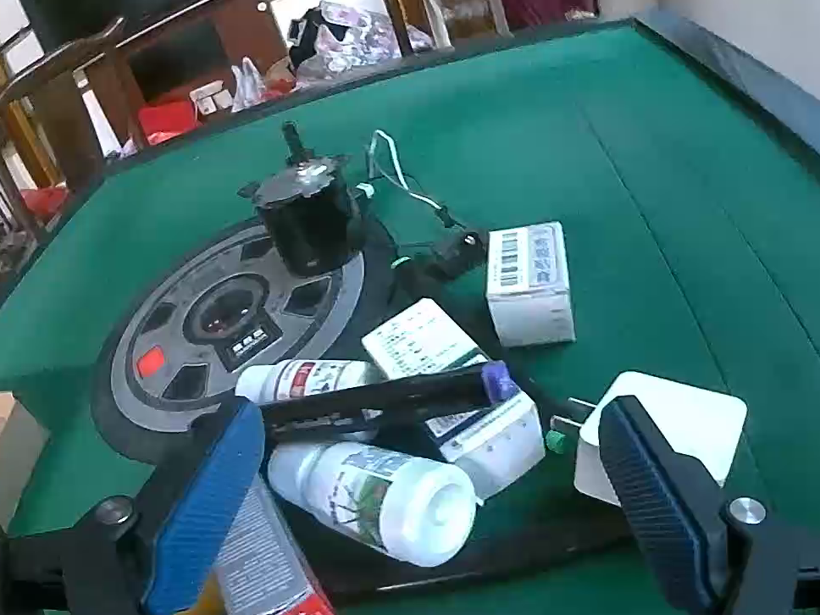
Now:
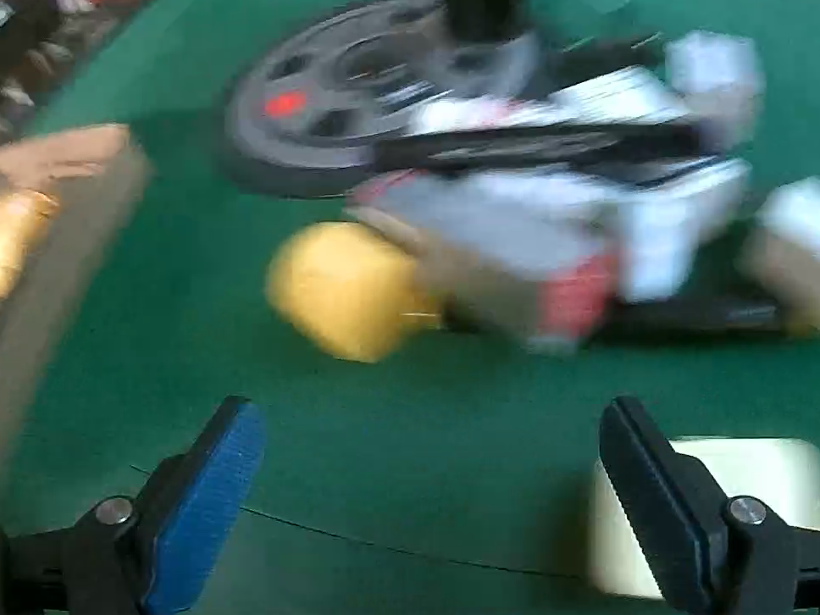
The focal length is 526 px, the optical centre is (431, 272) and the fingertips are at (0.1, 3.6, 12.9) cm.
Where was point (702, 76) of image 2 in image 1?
[507, 285]
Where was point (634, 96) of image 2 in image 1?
[424, 337]
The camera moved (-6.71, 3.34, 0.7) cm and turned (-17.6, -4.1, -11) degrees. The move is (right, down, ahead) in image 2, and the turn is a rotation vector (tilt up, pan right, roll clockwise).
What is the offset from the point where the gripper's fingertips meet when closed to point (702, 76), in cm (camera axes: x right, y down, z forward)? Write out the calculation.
In image 1: (507, 285)
Lens distortion: too large to triangulate
Depth ≈ 19.6 cm
Right of the camera ≈ 11.9 cm
Down from the camera ≈ -8.6 cm
From the fingertips = (right, down, depth) − fingertips = (11.9, -8.6, 19.6) − (0.1, 3.6, 12.9) = (11.8, -12.2, 6.7) cm
Is that point where the fingertips would close? no
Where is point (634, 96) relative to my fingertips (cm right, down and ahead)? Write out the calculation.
In image 1: (424, 337)
Lens distortion: too large to triangulate
Depth ≈ 19.5 cm
Right of the camera ≈ 8.3 cm
Down from the camera ≈ -7.2 cm
From the fingertips = (right, down, depth) − fingertips = (8.3, -7.2, 19.5) − (0.1, 3.6, 12.9) = (8.2, -10.8, 6.6) cm
Is that point where the fingertips would close? no
